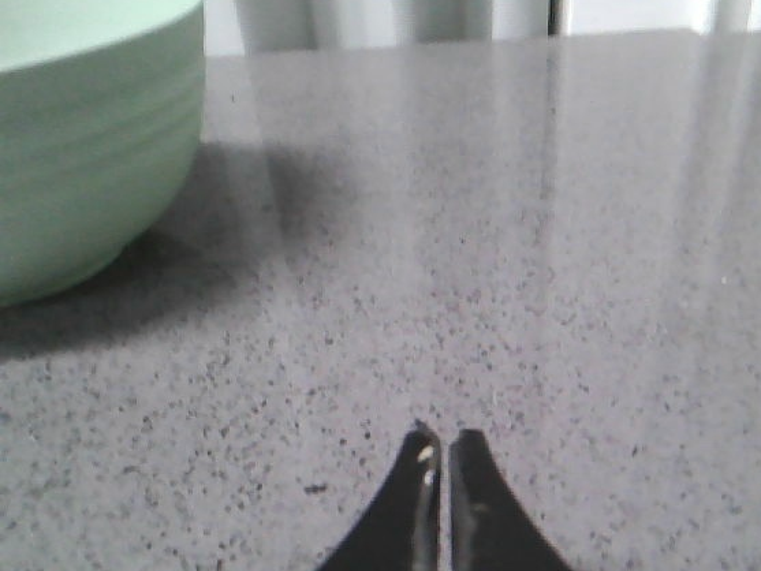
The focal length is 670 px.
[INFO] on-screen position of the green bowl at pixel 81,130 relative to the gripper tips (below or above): above
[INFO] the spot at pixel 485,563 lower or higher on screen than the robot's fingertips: lower
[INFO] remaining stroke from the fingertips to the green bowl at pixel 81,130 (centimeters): 11.8
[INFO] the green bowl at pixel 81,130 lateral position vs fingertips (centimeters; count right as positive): -11.2
